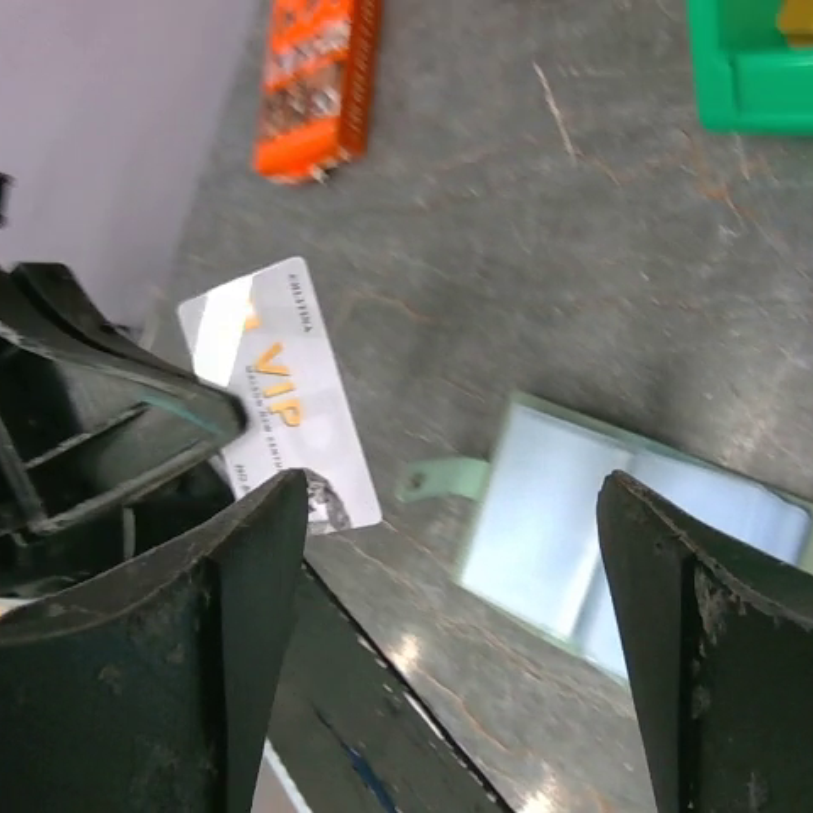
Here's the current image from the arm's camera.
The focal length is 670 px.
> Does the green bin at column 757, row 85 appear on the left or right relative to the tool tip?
The green bin? right.
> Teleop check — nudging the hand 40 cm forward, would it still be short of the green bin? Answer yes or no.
no
